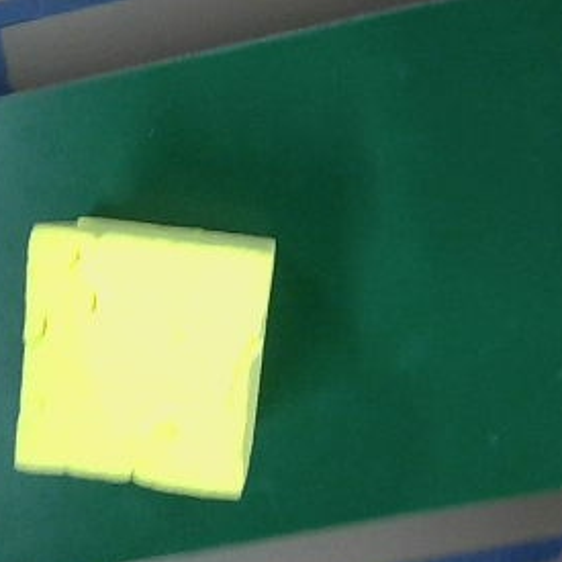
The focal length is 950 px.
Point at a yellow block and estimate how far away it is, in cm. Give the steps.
Pixel: (144, 356)
Edges: (24, 342), (259, 370)
Size in the image = sqrt((259 - 24)**2 + (370 - 342)**2) = 237 px
Actual size ~ 6.5 cm
Depth = focal length * actual size / size in the image = 950 * 6.5 / 237 = 26.1 cm
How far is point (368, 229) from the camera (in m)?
0.285
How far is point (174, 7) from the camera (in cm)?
35.3
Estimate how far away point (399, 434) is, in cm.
28.9
